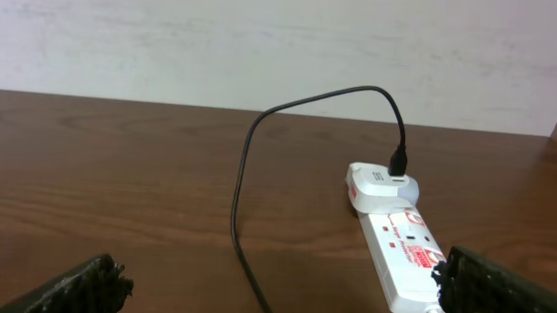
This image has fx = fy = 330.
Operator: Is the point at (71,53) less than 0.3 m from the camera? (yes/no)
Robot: no
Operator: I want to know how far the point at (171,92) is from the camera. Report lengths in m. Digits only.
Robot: 0.605
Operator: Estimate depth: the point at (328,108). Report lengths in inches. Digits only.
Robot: 24.7
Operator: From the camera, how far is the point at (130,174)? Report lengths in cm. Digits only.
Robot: 41.0
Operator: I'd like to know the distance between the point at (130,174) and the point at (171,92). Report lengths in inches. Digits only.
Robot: 9.6
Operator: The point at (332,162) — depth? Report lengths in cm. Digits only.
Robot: 48.0
